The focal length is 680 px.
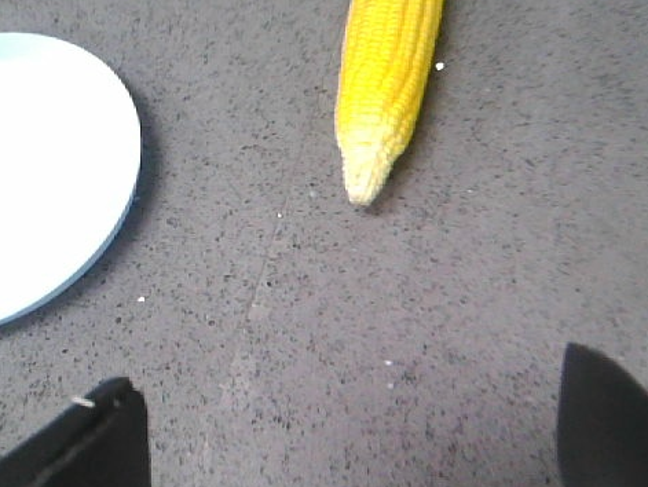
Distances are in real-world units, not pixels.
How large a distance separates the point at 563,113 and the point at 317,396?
20.1 centimetres

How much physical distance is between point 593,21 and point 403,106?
14.3 cm

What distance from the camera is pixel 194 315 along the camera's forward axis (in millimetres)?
336

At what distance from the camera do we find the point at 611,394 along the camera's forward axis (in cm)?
9.9

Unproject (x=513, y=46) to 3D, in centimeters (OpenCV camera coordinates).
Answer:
(10.9, -11.4, 38.7)

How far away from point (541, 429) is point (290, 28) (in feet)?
0.86

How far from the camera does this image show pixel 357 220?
1.146 ft

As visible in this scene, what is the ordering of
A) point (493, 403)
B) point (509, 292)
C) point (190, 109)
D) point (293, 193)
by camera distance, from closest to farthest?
point (493, 403) → point (509, 292) → point (293, 193) → point (190, 109)

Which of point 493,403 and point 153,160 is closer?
point 493,403

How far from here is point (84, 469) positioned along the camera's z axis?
9.2 centimetres

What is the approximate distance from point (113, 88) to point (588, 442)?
12.90 inches

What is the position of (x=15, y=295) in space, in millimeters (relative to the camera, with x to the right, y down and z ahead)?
(-151, 25, 340)

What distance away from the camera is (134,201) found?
1.196 feet

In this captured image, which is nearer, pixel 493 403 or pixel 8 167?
pixel 493 403

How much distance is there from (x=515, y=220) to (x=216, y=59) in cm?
19.5

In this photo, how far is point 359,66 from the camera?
1.111ft

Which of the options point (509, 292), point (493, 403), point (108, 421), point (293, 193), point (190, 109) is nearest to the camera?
point (108, 421)

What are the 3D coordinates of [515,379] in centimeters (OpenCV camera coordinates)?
(8.8, 6.2, 31.0)

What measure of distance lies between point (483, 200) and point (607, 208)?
0.202ft

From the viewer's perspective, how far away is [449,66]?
384 millimetres

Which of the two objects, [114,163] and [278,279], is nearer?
[278,279]

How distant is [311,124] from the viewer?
0.38 meters

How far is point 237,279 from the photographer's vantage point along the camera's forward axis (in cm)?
34.1
